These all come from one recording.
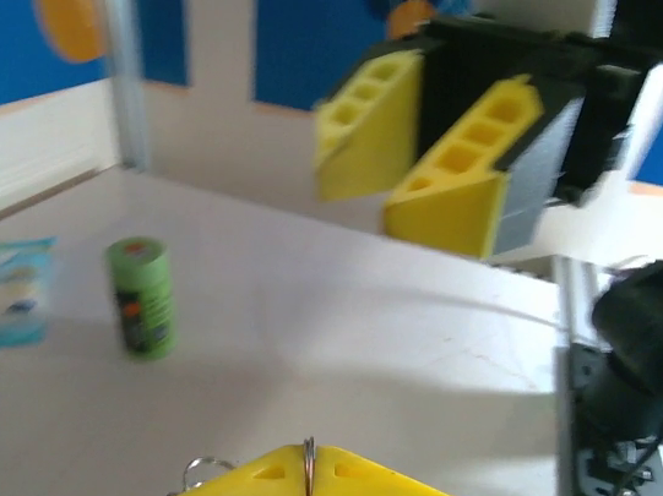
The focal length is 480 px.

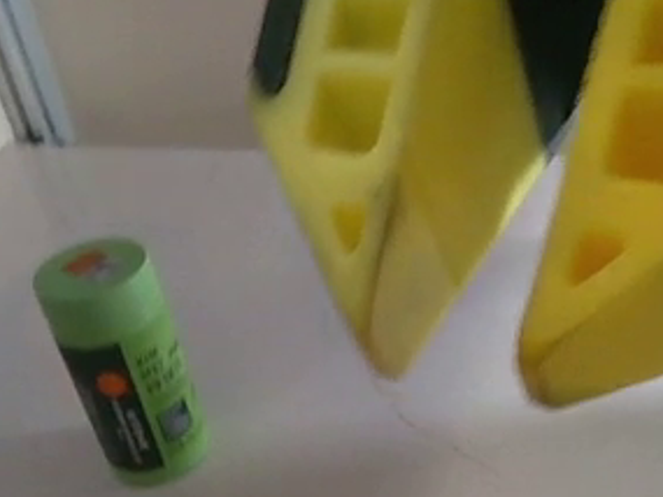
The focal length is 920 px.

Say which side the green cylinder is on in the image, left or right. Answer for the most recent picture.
left
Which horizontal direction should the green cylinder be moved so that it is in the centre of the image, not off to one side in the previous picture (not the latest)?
right
